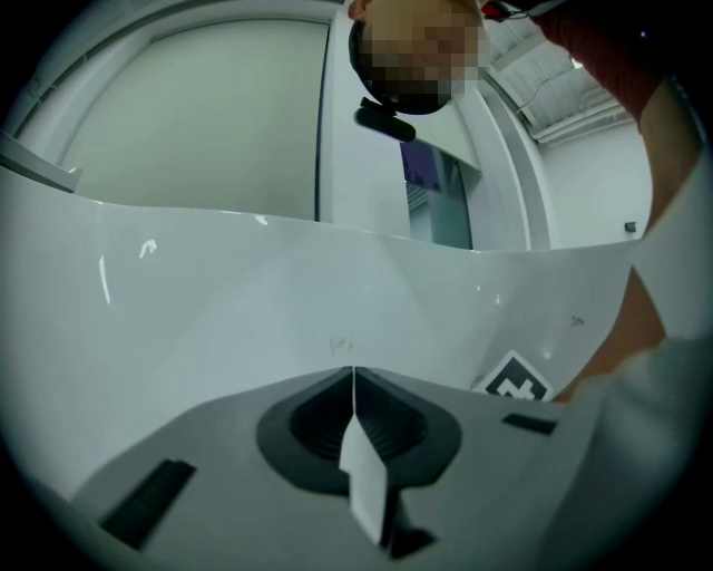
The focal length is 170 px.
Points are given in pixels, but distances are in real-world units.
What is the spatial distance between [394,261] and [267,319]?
244mm

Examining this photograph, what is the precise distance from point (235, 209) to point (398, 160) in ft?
1.639

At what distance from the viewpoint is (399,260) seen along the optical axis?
0.315 m

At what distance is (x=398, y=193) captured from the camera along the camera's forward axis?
0.412 meters

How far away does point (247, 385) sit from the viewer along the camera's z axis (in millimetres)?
230

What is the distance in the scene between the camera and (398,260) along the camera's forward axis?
0.315 metres

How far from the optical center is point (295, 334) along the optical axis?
0.764 feet

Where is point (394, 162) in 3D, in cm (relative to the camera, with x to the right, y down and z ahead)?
(10.6, -35.0, 40.9)

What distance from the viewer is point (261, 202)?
0.439 meters

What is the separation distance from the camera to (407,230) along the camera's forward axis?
42.0cm

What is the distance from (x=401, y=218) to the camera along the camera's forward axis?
41.5 cm

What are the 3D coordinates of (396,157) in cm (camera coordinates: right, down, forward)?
(11.1, -36.9, 41.0)

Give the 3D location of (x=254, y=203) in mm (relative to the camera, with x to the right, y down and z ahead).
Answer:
(-311, -248, 432)

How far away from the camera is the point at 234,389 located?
22.4 cm
